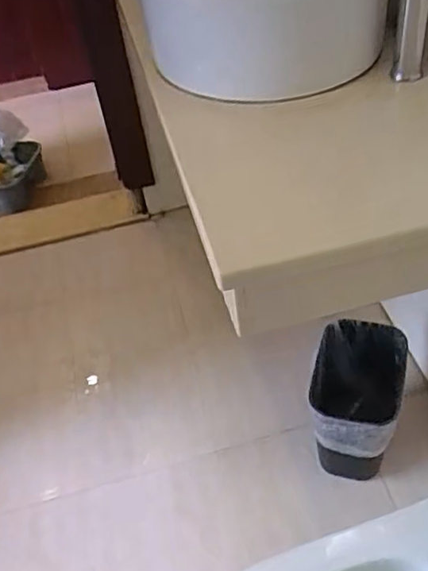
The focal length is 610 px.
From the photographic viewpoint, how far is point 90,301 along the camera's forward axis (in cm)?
170.2

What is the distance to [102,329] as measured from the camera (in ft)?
5.410

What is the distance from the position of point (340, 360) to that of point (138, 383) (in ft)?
1.762

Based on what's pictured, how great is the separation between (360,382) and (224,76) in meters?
0.668

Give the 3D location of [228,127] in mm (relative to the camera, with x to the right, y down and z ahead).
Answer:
(25, -257, 1012)

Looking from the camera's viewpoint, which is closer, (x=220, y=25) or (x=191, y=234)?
(x=220, y=25)

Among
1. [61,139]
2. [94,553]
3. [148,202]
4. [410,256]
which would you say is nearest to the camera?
[410,256]

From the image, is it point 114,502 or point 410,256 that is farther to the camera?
point 114,502

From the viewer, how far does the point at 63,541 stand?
124.0 cm

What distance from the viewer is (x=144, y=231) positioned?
1.853m

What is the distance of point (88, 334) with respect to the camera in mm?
1639

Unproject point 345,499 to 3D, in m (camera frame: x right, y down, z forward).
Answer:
(0.261, 0.423, 1.186)

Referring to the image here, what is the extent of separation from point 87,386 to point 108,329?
7.25 inches

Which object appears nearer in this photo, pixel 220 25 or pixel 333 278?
pixel 333 278

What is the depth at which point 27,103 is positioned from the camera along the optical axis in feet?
8.056

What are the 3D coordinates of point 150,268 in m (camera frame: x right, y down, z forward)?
(-0.175, -0.046, 1.733)

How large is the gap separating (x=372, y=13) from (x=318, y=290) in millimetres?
586

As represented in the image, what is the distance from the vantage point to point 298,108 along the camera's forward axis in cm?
99.2

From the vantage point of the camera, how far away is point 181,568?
1.166 m

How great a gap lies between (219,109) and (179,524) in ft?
2.652

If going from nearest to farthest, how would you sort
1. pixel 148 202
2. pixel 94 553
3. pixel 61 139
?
pixel 94 553 → pixel 148 202 → pixel 61 139

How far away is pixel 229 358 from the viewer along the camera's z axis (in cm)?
148.9

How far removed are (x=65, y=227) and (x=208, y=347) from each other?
2.143 ft
